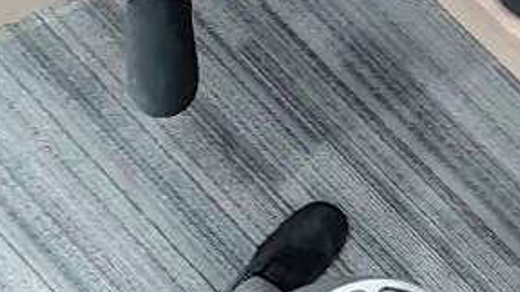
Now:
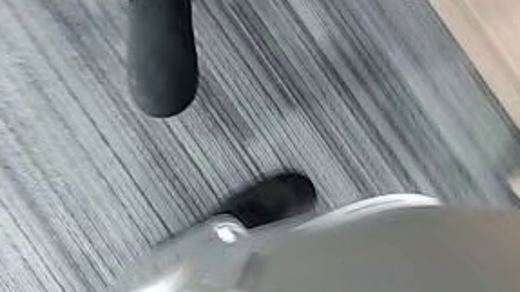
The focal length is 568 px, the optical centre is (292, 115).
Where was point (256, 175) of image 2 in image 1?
[290, 215]
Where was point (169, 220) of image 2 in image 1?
[211, 277]
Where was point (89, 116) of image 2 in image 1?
[120, 187]
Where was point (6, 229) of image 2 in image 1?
out of view
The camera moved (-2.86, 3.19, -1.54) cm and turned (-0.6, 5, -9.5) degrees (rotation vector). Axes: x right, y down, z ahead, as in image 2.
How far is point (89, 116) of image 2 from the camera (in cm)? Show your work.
Same point in image 1: (120, 187)
Lens distortion: small
With the camera's turn undone = (120, 187) rotated by (0.6, -5, 9.5) degrees = (55, 149)
Disparity in x = 55 − 89 = -34 px
Pixels from centre = 55 − 292 = -237 px
Depth = (focal length × move right − pixels from centre × move ahead) ÷ disparity = (568 × (-2.86) − (-237) × (-1.54)) ÷ (-34) = (-1624.48 − 364.98) ÷ (-34) = -1989.46 ÷ (-34) = 58.5 cm
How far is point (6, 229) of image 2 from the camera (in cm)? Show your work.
Same point in image 1: out of view, so can't triangulate
Estimated depth ≈ 55.8 cm
